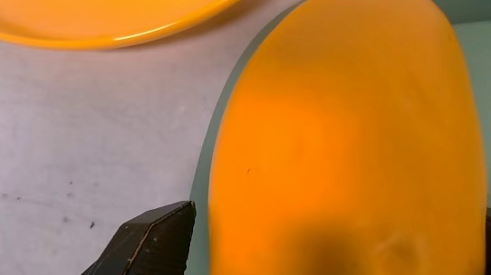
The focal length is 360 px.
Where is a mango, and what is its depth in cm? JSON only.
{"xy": [348, 197], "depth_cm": 6.8}
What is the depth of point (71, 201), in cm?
13.8
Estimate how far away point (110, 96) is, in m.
0.147
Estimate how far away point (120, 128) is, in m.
0.143
